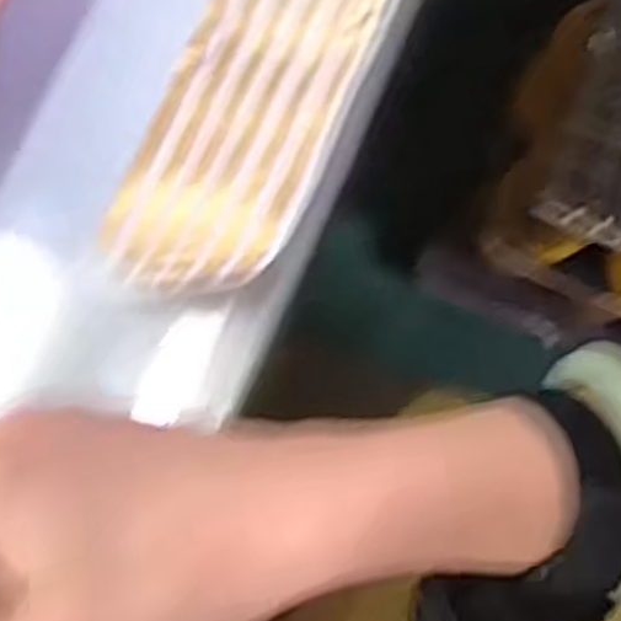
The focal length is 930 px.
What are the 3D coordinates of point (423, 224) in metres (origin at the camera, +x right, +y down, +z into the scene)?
(0.120, -0.094, 0.981)

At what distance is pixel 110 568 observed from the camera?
0.839 ft

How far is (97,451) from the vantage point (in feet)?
0.86

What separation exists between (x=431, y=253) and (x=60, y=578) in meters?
0.77

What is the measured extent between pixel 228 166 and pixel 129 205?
47 millimetres

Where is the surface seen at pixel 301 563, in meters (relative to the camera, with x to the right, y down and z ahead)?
(-0.002, 0.063, 0.252)

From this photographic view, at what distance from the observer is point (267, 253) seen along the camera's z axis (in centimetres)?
39.8

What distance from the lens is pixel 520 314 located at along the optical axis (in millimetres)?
1017

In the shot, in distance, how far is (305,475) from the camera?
25.4cm

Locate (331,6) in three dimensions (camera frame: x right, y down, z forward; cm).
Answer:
(1.0, -14.3, 41.9)

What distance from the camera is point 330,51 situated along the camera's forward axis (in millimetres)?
414

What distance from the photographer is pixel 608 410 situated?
282 mm

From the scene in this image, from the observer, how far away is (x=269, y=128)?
16.22 inches

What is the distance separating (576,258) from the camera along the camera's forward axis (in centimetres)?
79.4

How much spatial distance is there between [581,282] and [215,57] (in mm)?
479
